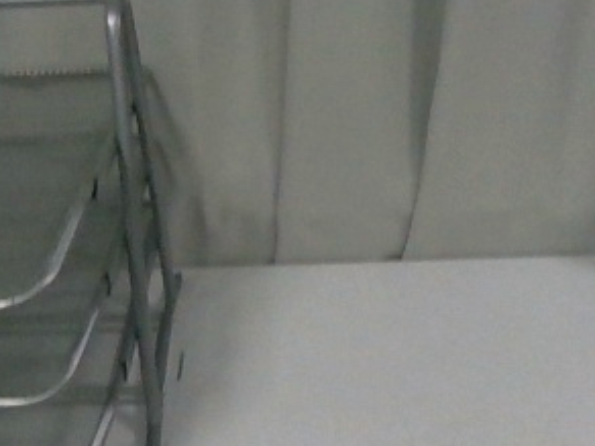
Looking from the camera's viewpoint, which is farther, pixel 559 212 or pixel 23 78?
pixel 559 212

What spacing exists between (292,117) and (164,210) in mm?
129

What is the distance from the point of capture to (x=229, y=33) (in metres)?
0.64

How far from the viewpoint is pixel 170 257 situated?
668 millimetres

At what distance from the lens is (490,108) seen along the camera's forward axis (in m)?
0.68

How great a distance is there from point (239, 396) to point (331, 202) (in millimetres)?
218

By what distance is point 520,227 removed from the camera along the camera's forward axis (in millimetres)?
744

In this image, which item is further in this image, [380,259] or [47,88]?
[380,259]

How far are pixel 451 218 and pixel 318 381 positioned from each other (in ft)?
0.75

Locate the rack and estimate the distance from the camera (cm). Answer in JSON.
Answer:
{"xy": [133, 243], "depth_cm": 47.7}

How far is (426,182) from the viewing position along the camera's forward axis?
27.89 inches

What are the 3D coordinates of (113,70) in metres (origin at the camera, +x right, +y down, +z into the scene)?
(-0.102, -0.083, 0.455)

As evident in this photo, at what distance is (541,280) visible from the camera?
716 millimetres

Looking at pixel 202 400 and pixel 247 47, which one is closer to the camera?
pixel 202 400

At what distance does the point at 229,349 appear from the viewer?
617 mm

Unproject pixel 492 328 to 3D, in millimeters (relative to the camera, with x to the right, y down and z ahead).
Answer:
(153, 84, 646)

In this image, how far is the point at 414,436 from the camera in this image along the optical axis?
0.52m

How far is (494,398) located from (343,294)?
0.577 feet
